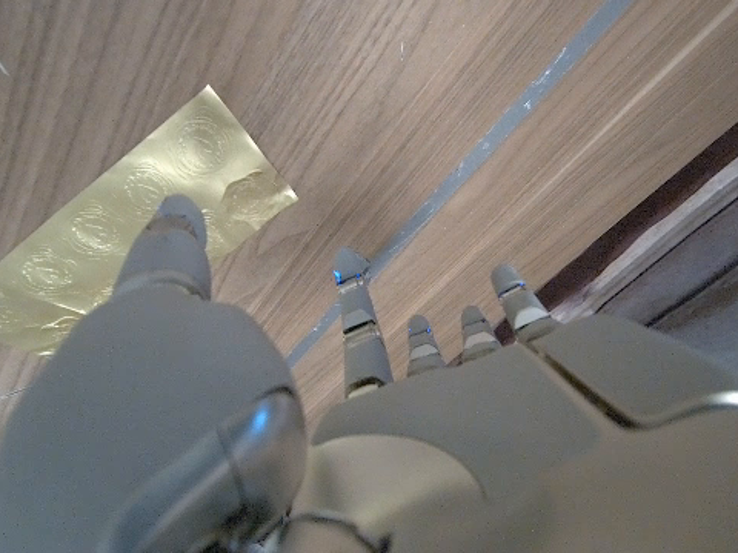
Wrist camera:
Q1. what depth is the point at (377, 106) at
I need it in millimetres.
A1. roughly 210 millimeters

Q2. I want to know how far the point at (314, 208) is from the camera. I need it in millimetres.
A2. roughly 239 millimeters

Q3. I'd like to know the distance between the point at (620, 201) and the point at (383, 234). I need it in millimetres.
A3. roughly 301 millimeters

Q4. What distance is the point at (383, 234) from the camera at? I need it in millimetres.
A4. roughly 283 millimeters

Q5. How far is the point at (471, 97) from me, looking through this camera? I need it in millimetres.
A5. roughly 233 millimeters

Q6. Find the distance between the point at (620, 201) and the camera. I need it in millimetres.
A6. roughly 400 millimeters

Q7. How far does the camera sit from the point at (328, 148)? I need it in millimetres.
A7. roughly 214 millimeters

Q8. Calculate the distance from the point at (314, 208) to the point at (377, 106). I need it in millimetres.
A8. roughly 73 millimeters

